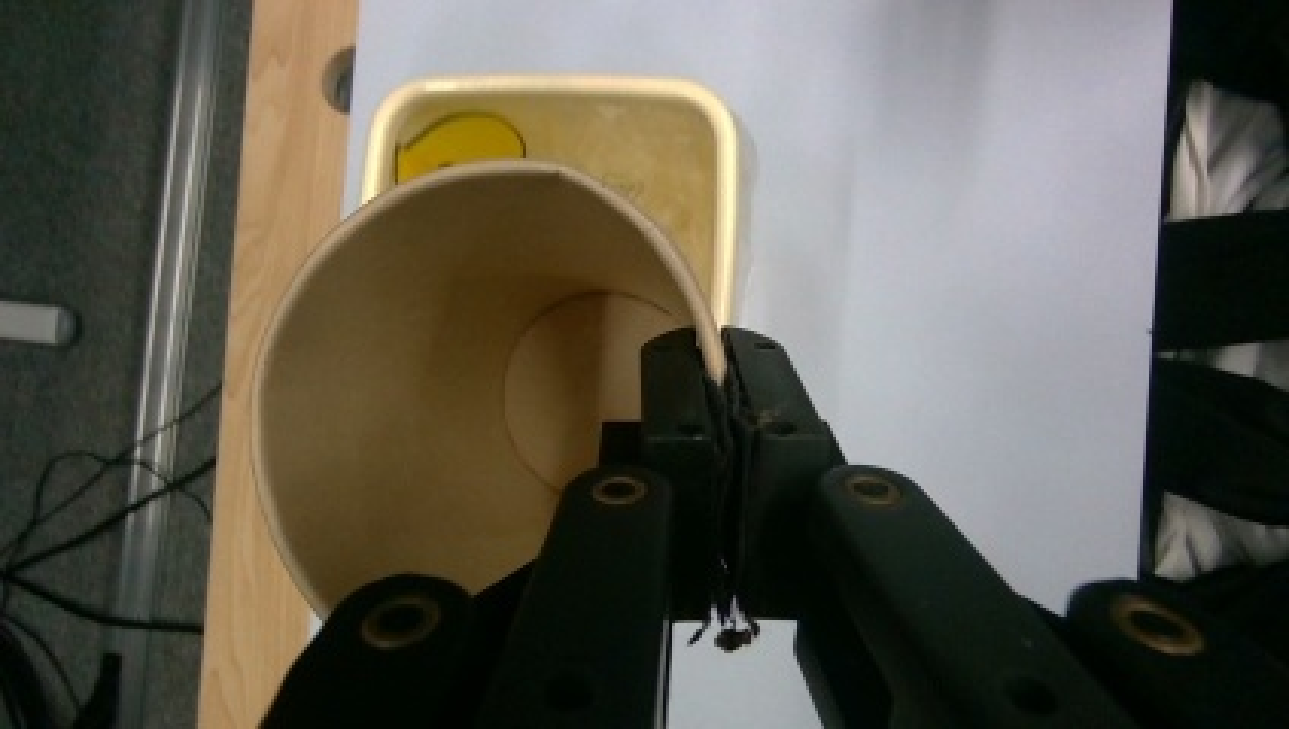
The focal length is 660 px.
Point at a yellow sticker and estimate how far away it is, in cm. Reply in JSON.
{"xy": [466, 138], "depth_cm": 30.8}
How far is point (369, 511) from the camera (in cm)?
11.5
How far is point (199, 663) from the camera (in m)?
1.206
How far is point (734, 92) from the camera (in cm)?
40.7
